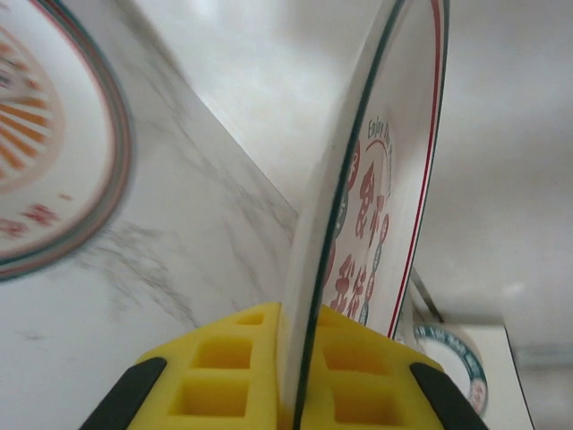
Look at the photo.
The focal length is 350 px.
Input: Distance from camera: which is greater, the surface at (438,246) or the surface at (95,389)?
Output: The surface at (438,246)
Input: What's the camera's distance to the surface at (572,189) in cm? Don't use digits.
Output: Forty-one centimetres
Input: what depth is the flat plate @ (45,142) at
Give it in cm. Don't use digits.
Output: Twenty-one centimetres
